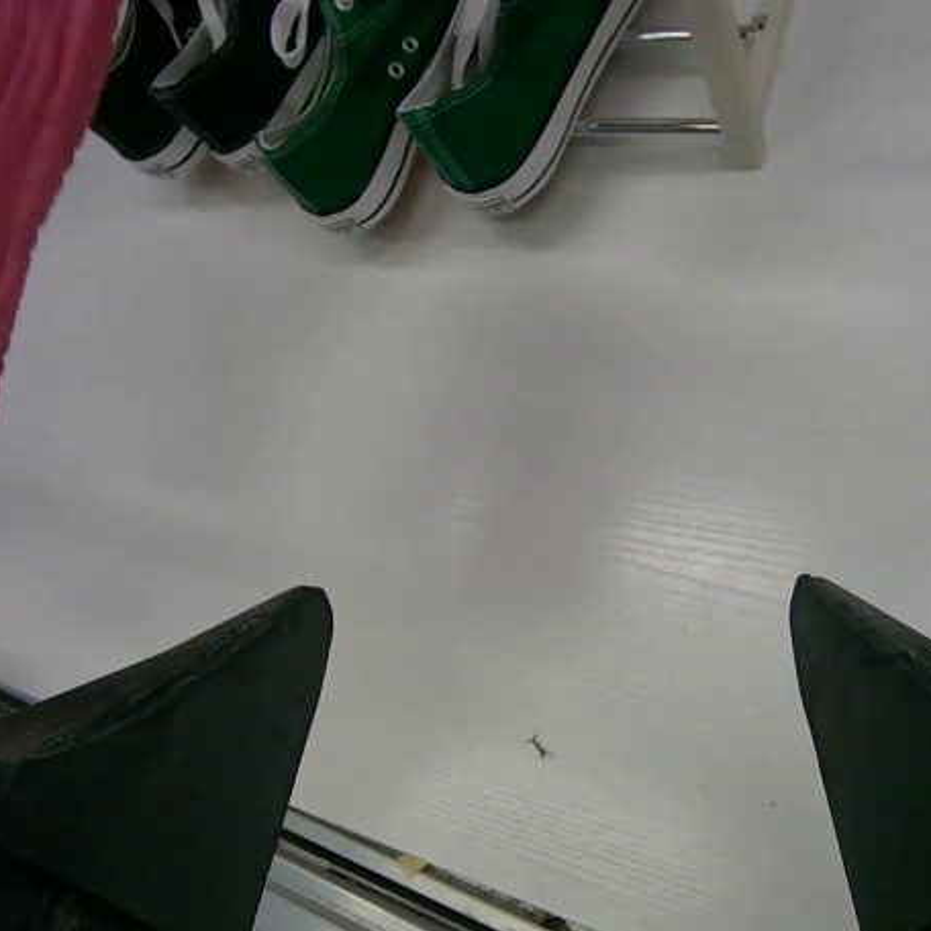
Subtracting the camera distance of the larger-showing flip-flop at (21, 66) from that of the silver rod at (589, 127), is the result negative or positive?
Positive.
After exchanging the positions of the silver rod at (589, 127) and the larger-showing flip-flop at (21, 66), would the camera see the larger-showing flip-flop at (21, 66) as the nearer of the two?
No.
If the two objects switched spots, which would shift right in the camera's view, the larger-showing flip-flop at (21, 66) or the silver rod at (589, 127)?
The larger-showing flip-flop.
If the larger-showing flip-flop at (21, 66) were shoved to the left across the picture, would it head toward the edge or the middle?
The edge.
